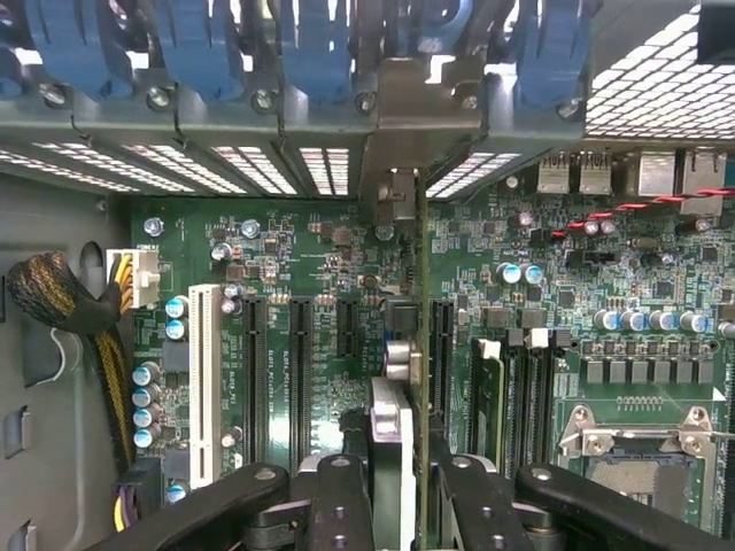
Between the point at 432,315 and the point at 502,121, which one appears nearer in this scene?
the point at 502,121

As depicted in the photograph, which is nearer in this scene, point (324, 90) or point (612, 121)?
point (324, 90)

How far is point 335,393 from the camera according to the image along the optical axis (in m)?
0.203

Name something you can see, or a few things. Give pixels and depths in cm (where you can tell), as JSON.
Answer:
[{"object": "CPU socket", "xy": [642, 449], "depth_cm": 20.8}, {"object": "gpu", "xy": [419, 297]}, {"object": "motherboard", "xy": [309, 253], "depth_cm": 20.0}]

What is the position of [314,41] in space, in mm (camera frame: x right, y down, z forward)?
(-9, -41, 76)

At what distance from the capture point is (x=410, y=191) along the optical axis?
0.129 meters

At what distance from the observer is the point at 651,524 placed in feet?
0.271

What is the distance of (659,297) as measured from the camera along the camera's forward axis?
207 mm

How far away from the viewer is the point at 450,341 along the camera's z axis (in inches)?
7.86

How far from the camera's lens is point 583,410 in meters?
0.208

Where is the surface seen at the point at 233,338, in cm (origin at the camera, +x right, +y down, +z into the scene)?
(-5.9, 2.5, 20.0)

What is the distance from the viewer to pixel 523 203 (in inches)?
7.94

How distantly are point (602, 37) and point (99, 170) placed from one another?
5.29 inches

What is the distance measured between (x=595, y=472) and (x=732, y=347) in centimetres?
8.7

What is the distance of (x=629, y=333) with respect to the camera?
207mm

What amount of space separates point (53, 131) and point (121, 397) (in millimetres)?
135

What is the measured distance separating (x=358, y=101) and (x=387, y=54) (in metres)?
0.010

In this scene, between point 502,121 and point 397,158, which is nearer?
point 502,121
